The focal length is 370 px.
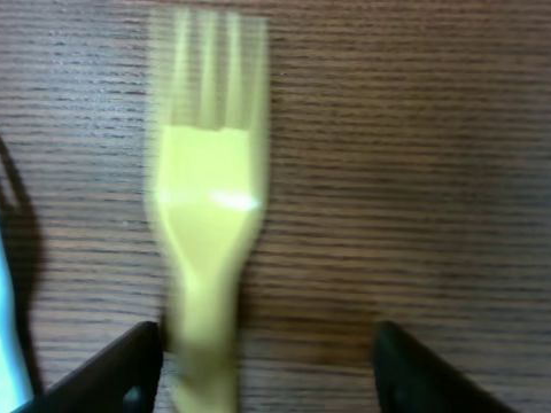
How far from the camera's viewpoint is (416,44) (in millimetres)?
88

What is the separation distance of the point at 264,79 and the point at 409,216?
1.94 inches

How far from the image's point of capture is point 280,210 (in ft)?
0.312

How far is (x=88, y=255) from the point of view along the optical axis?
99mm

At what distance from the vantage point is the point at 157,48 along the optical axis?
9.0cm

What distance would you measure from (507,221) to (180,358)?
0.303 feet

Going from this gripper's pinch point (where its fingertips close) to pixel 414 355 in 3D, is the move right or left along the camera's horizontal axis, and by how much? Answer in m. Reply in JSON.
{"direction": "right", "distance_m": 0.030}

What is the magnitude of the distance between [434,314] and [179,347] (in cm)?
6.8

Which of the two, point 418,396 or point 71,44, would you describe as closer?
point 418,396

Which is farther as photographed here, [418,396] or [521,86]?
[521,86]

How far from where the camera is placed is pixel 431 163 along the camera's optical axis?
92 mm

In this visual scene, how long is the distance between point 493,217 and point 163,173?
83mm

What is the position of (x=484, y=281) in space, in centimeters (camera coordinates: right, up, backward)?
(5.4, -1.9, -9.6)

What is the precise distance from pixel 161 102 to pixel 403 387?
8.4 cm

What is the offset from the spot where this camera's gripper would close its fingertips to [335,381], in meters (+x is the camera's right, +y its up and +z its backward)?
(0.019, -0.014, -0.006)

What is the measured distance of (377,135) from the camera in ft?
0.301

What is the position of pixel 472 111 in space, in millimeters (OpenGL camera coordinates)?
(47, 23, -90)

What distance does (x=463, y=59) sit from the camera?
0.088 metres

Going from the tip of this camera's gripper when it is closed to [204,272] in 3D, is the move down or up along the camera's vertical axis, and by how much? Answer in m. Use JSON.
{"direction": "up", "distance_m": 0.017}

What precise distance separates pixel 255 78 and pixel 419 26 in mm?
41

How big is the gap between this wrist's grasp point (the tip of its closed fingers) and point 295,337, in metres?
0.009

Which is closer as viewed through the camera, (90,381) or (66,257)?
(90,381)

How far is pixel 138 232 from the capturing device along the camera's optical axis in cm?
9.7

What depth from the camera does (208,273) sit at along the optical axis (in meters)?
0.096

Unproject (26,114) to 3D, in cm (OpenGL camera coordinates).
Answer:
(-6.4, 2.4, -9.4)
